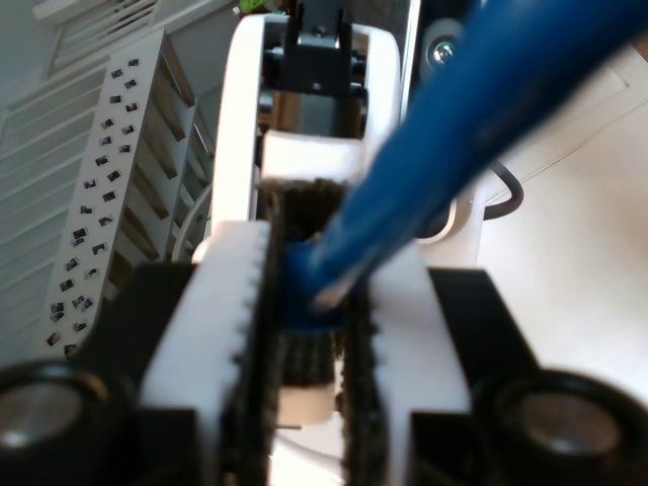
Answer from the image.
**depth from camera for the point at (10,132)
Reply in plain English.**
From the viewpoint of this photo, the point at (10,132) is 325.0 centimeters away.

